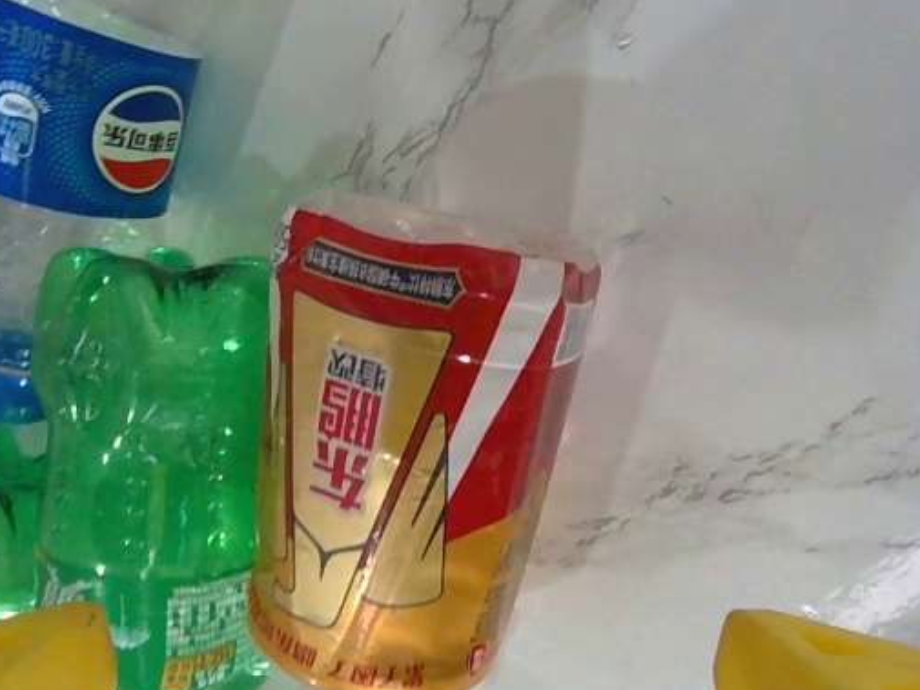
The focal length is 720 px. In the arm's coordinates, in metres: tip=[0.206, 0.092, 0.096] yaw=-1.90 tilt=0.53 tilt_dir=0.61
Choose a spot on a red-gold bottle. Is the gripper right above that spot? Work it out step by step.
Red-gold bottle: at (403, 456)
Going straight down, the gripper lands at: (519, 536)
Error right in the picture ≈ -0.017 m
Error up in the picture ≈ 0.018 m
Picture right, in the arm's axes = (cos(yaw), sin(yaw)) = (cos(-1.90), sin(-1.90)) = (-0.323, -0.946)
Picture up, in the arm's axes = (-sin(yaw), cos(yaw)) = (0.946, -0.323)
Move = error right × picture right + error up × picture up = -0.017 × (-0.323, -0.946) + 0.018 × (0.946, -0.323) = (0.023, 0.010) m
New position = tip + move = (0.206, 0.092) + (0.023, 0.010) = (0.229, 0.102) m
Length of the move = √(0.023² + 0.010²) = 0.025 m
Lined up (within 0.02 m)? 0.025 ≥ 0.02, so no
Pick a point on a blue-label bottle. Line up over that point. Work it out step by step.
Blue-label bottle: at (57, 101)
Going straight down, the gripper lands at: (519, 536)
Error right in the picture ≈ -0.102 m
Error up in the picture ≈ 0.087 m
Picture right, in the arm's axes = (cos(yaw), sin(yaw)) = (cos(-1.90), sin(-1.90)) = (-0.323, -0.946)
Picture up, in the arm's axes = (-sin(yaw), cos(yaw)) = (0.946, -0.323)
Move = error right × picture right + error up × picture up = -0.102 × (-0.323, -0.946) + 0.087 × (0.946, -0.323) = (0.115, 0.068) m
New position = tip + move = (0.206, 0.092) + (0.115, 0.068) = (0.321, 0.160) m
Length of the move = √(0.115² + 0.068²) = 0.134 m
Lined up before moving (within 0.02 m)? 0.134 ≥ 0.02, so no
